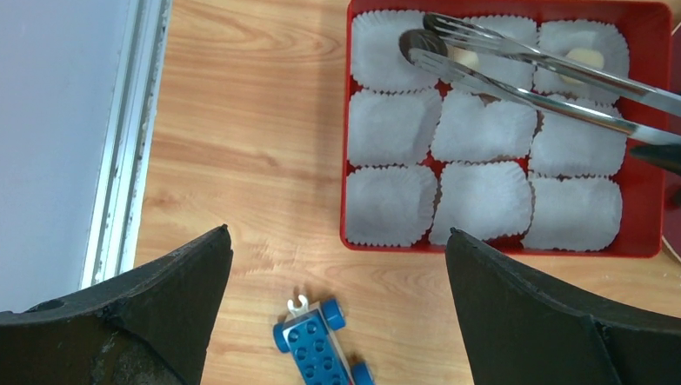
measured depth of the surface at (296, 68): 344mm
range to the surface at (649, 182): 300mm
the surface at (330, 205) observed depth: 347mm
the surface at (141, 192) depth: 351mm
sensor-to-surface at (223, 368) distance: 351mm
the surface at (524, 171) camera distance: 332mm
